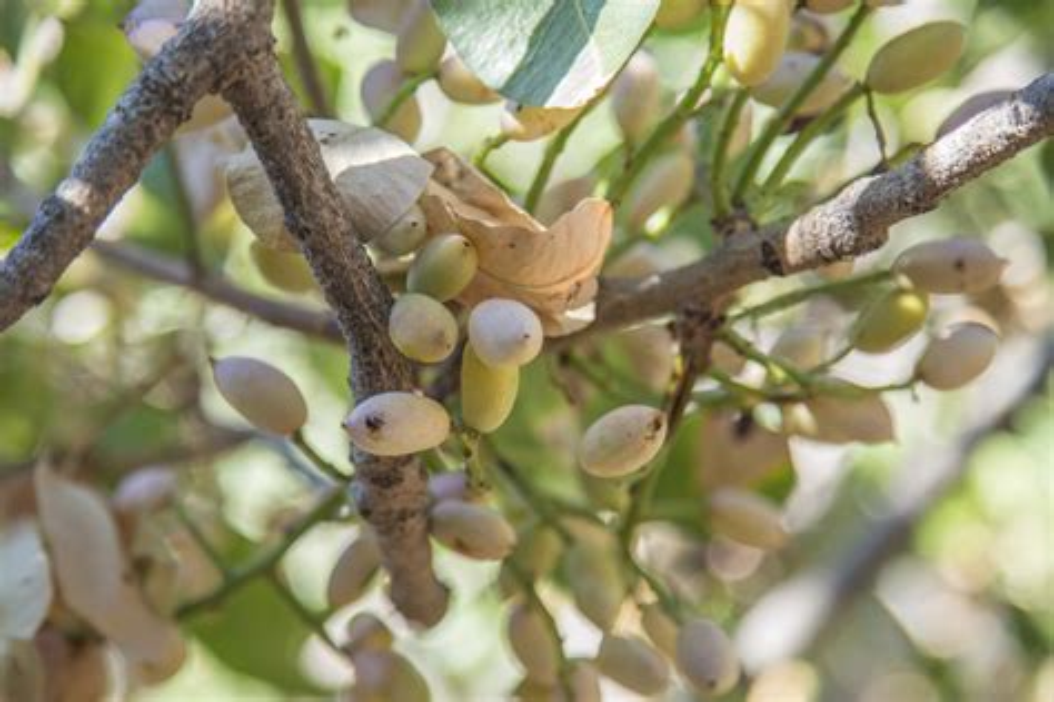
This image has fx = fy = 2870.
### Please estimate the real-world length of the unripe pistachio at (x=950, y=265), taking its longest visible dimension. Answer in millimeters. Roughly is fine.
20

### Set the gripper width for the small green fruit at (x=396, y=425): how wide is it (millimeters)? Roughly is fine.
10

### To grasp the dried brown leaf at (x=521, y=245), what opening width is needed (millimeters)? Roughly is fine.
27

